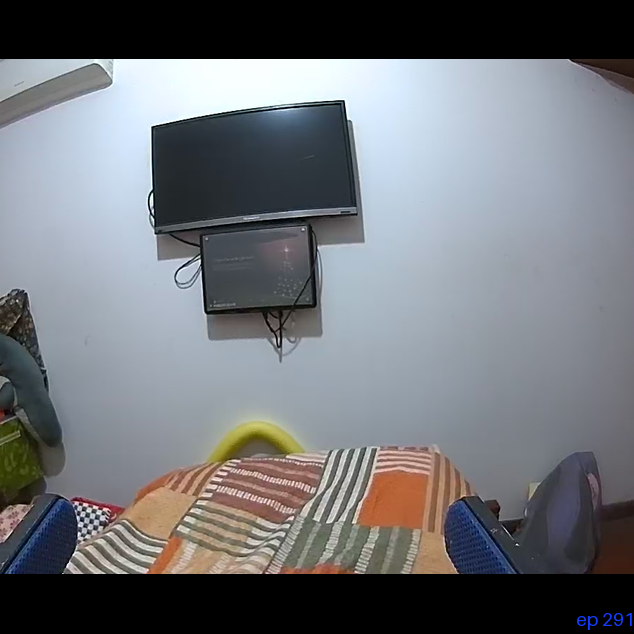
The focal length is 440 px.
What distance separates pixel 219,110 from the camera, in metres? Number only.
1.56

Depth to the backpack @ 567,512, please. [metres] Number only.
1.25

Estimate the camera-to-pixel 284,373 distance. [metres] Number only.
1.57

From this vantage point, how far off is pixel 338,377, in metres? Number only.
1.57

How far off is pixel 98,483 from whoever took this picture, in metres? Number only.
1.61

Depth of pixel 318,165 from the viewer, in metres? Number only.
1.48

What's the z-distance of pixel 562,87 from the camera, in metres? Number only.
1.50

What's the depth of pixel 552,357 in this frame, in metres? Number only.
1.53

